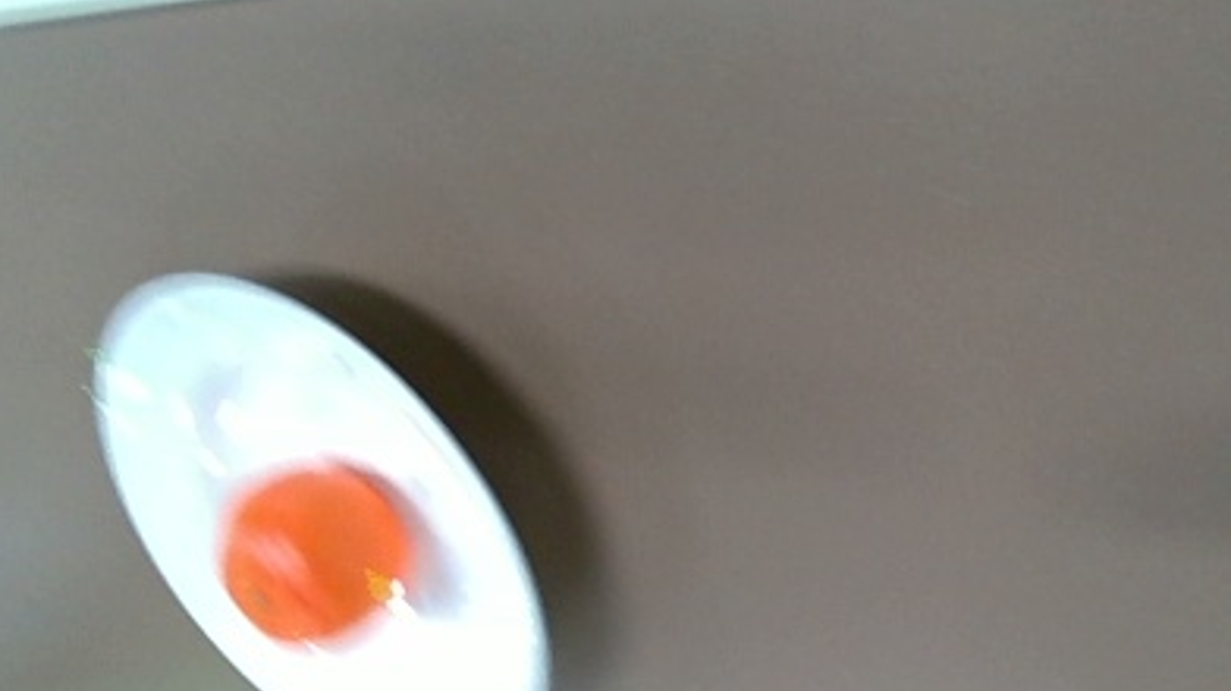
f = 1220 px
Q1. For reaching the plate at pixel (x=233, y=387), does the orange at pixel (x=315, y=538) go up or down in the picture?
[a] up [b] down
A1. a

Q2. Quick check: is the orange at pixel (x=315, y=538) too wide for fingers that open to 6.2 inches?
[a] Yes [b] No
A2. b

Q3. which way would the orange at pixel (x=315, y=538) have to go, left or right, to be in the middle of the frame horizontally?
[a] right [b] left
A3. a

